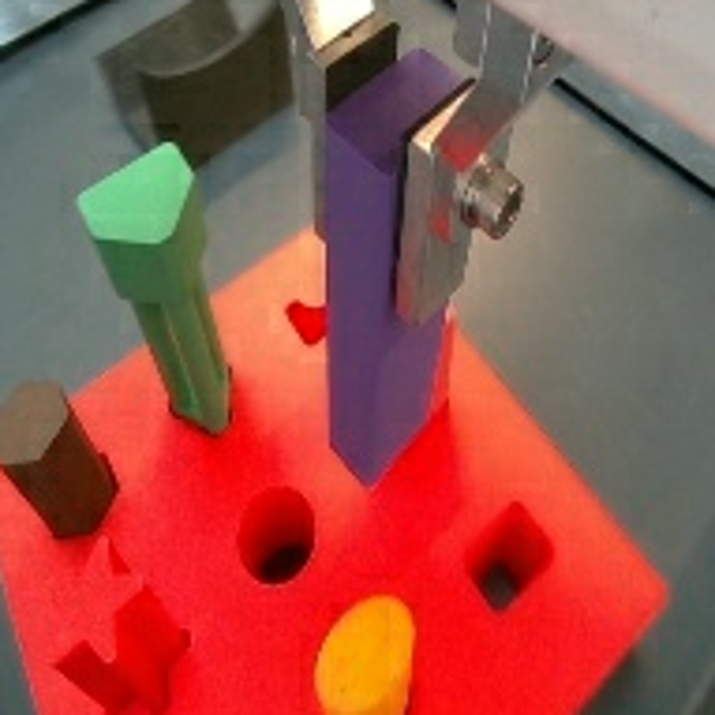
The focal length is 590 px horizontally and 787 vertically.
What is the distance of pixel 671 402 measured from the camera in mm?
343

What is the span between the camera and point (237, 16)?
0.552 metres

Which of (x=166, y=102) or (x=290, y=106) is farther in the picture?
(x=290, y=106)

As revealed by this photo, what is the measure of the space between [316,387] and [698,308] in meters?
0.253

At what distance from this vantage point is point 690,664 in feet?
0.909

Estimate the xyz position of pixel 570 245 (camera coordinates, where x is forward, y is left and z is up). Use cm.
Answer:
(40.3, -14.6, 5.8)

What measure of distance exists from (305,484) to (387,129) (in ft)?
0.556

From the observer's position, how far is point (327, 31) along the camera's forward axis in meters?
0.126

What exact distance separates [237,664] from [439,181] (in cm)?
18.4

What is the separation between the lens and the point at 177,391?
27.7cm

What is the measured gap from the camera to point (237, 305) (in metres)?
0.322

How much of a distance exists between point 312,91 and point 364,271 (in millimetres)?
33

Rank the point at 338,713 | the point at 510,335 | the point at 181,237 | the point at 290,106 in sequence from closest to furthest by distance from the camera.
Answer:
the point at 338,713, the point at 181,237, the point at 510,335, the point at 290,106

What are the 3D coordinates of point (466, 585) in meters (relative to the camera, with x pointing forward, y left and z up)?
(0.248, -0.046, -0.073)

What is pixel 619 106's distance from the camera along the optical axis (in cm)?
45.5

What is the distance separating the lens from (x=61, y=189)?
45.0cm

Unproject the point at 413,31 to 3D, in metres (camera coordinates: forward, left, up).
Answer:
(0.528, -0.050, 0.219)

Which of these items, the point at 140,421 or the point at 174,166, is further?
the point at 140,421

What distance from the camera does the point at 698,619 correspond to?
286 millimetres

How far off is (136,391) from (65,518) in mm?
63

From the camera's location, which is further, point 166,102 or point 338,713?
point 166,102

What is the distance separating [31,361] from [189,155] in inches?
6.27

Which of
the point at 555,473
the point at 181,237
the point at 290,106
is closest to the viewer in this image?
the point at 181,237
